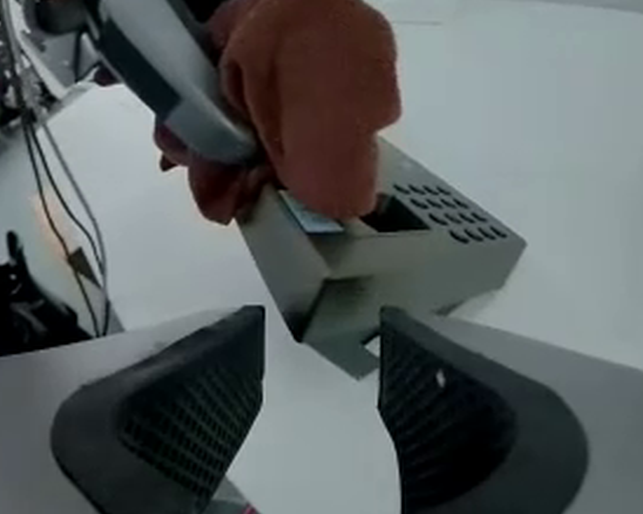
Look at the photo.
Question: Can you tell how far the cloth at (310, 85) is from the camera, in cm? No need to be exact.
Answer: Approx. 9cm

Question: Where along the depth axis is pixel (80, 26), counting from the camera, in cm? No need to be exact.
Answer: Approx. 13cm

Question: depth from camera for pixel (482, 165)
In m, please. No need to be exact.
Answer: Approx. 0.25m

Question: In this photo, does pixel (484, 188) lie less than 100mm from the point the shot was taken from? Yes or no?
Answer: No

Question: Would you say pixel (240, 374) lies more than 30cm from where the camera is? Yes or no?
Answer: No

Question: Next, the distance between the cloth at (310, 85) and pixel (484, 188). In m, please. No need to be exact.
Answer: Approx. 0.19m

